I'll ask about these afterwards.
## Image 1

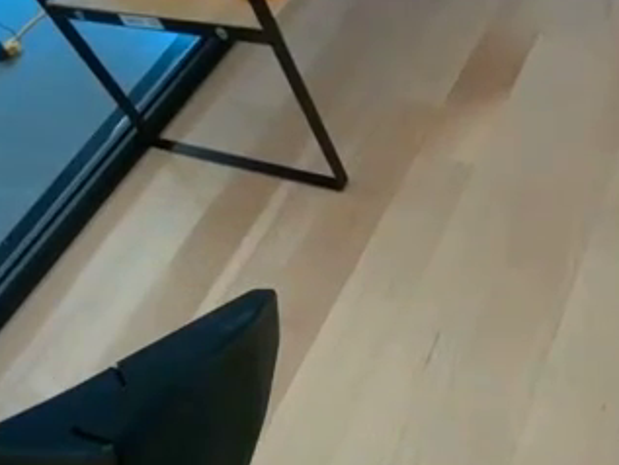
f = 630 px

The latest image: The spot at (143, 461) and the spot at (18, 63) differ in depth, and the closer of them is the spot at (143, 461).
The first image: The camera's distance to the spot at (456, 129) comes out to 47.2 centimeters.
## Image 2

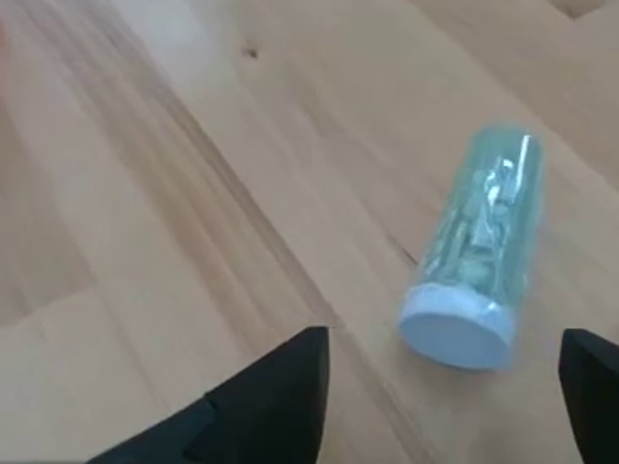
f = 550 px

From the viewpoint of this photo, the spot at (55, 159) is 18.0 centimeters away.
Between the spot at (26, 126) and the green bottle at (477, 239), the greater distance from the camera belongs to the spot at (26, 126).
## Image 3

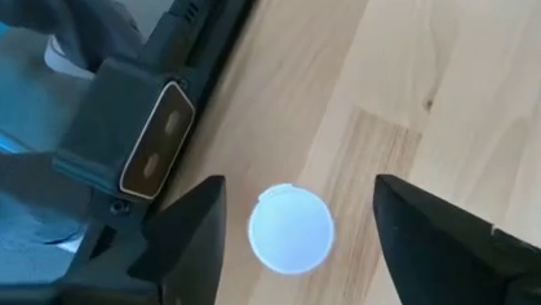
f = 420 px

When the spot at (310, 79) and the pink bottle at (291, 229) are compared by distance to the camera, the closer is the pink bottle at (291, 229).
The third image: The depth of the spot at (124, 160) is 13.9 centimeters.
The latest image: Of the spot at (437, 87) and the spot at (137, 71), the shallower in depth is the spot at (137, 71).
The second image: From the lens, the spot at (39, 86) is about 19.7 centimeters away.
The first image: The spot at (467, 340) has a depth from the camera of 37.2 centimeters.
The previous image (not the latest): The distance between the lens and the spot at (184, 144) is 17.9 centimeters.
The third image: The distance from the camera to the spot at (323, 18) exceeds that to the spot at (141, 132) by 7.0 centimeters.
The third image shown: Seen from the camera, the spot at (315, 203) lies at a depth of 13.5 centimeters.
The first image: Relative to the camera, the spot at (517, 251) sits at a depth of 39.4 centimeters.
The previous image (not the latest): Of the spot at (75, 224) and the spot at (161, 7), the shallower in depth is the spot at (75, 224).
